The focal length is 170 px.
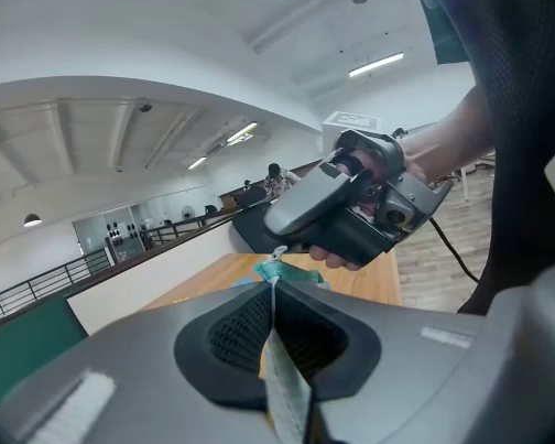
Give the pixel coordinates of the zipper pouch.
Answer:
(286, 390)

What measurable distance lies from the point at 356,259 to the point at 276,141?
5.272 meters

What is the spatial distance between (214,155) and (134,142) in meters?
2.748

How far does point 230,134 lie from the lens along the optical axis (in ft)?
15.091

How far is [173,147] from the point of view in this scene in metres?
4.575

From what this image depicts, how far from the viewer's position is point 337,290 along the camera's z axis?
1.705 ft

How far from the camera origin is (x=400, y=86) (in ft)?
8.912

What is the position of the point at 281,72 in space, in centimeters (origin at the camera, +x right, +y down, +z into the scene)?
(9.2, -289.6, 245.8)

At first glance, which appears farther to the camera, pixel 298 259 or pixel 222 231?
pixel 222 231

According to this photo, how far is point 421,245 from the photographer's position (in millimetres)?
1635

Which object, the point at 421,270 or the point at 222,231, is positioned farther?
the point at 421,270

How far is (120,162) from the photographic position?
13.147 feet

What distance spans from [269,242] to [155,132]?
4.581 metres

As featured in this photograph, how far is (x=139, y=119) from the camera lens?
2599 millimetres

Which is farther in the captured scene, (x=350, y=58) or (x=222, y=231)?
(x=350, y=58)

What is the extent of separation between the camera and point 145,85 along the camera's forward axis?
2.552 feet

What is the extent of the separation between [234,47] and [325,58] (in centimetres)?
219.2

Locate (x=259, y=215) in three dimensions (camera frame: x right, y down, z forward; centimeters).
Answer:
(-14.8, -5.3, 134.7)
